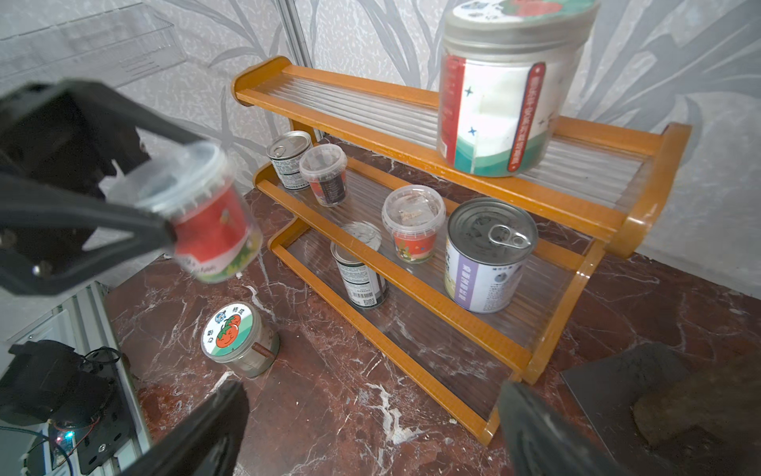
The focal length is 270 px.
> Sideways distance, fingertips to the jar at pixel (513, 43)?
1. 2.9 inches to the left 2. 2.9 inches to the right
2.
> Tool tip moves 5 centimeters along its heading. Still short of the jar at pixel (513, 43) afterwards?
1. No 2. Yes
2.
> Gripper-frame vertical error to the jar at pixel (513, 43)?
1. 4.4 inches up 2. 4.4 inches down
1.
